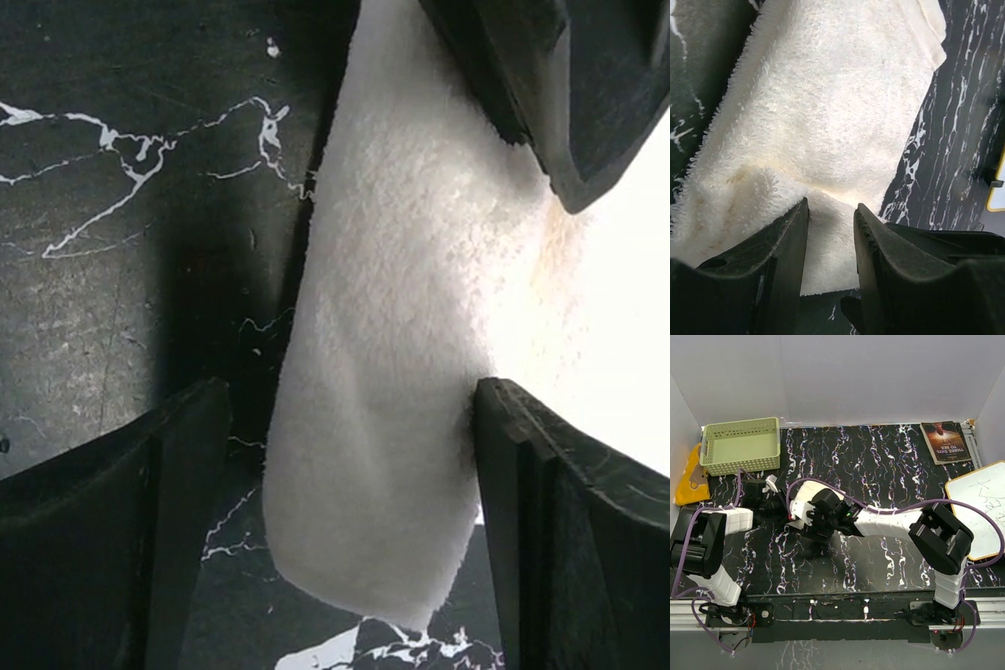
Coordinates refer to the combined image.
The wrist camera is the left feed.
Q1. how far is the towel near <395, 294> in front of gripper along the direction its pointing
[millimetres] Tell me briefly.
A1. About 16 millimeters, forward only.

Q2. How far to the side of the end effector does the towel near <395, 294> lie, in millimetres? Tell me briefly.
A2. 11 millimeters right, roughly.

